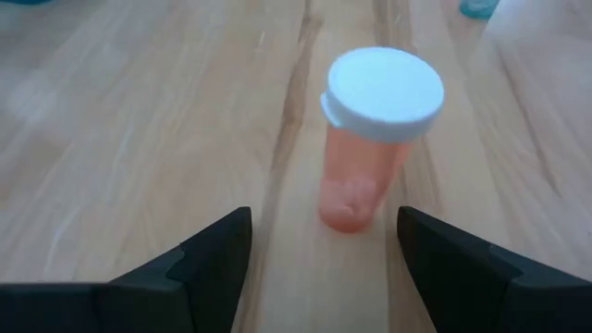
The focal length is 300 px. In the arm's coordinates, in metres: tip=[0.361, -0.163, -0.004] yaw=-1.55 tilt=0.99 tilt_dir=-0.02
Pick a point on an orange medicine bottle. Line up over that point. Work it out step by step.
Orange medicine bottle: pixel (371, 139)
Going straight down, the gripper lands at: (326, 221)
Error right in the image: about 0.003 m
Error up in the image: about -0.004 m
Image right, in the arm's axes = (cos(yaw), sin(yaw)) = (cos(-1.55), sin(-1.55)) = (0.021, -1.000)
Image up, in the arm's axes = (-sin(yaw), cos(yaw)) = (1.000, 0.021)
Move = error right * image right + error up * image up = 0.003 * (0.021, -1.000) + (-0.004) * (1.000, 0.021) = (-0.004, -0.003) m
Target = tip + move = (0.361, -0.163) + (-0.004, -0.003) = (0.357, -0.166) m
Length of the move = sqrt((-0.004)^2 + (-0.003)^2) = 0.005 m
Lined up already (within 0.02 m)? 0.005 < 0.02, so yes
